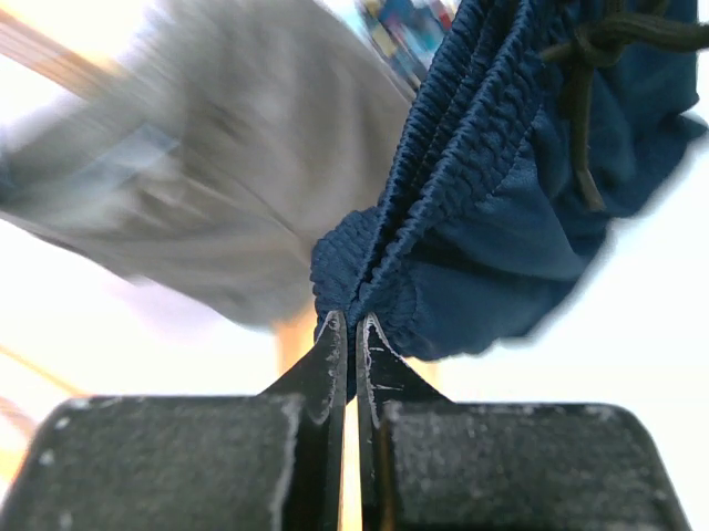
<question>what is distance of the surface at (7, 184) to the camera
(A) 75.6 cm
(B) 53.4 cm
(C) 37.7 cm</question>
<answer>C</answer>
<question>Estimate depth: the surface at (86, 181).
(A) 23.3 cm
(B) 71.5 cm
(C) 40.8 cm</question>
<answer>C</answer>
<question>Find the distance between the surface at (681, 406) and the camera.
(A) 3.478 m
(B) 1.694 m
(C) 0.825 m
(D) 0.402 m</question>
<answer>D</answer>
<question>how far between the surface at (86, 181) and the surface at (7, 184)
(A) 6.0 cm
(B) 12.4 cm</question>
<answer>A</answer>
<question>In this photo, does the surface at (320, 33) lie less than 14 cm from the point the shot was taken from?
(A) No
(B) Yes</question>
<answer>A</answer>
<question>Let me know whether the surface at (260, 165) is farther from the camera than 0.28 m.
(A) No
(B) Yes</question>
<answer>B</answer>
